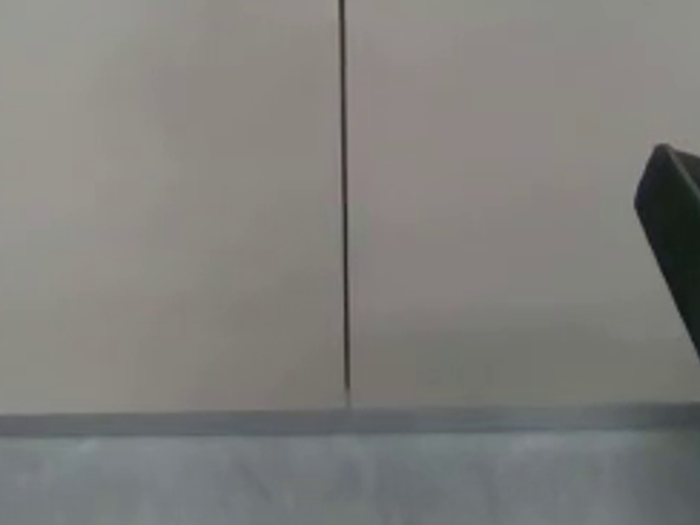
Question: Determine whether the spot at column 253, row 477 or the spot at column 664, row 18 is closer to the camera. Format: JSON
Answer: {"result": "spot at column 664, row 18"}

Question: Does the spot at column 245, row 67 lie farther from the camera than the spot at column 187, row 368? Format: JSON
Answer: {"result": false}

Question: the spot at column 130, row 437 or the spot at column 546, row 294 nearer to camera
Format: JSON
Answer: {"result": "spot at column 546, row 294"}

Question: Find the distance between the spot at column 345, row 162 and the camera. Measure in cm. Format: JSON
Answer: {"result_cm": 56}

